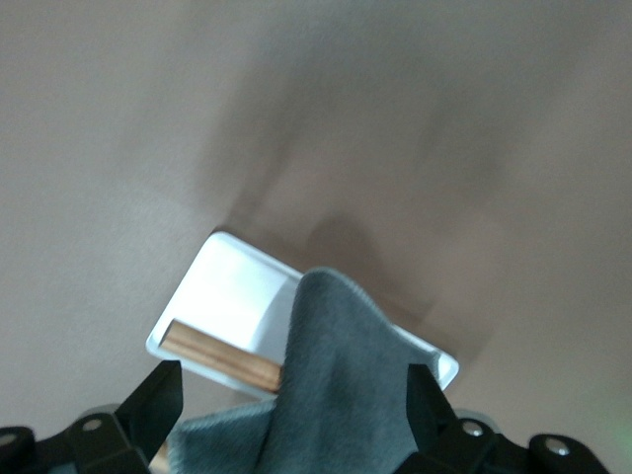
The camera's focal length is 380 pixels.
**Question:** More than 5.2 in between the camera and the white tray near (233,287)? (yes/no)
**Answer:** yes

**Question:** Which is at less depth: pixel (74,18) or pixel (446,288)?
**Answer:** pixel (74,18)

**Question:** Which is farther from the spot the photo was taken from, the cloth near (330,375) or pixel (374,23)?
**Answer:** pixel (374,23)

**Question:** What's the distance to pixel (605,429) from the camera position, in inches? Digits only.
**Answer:** 15.7

**Question:** Which is more close to camera, pixel (276,396) or pixel (377,228)?
**Answer:** pixel (276,396)

**Question:** What distance is pixel (253,180) from the camera at, in inches? Digits only.
**Answer:** 10.2

**Question:** How far are pixel (253,180) and the white tray near (233,287) from each other, in inches? Digits only.
**Answer:** 3.1

**Question:** How far are pixel (377,228) and pixel (74,18) from each other, in inches? Digits only.
**Answer:** 9.0

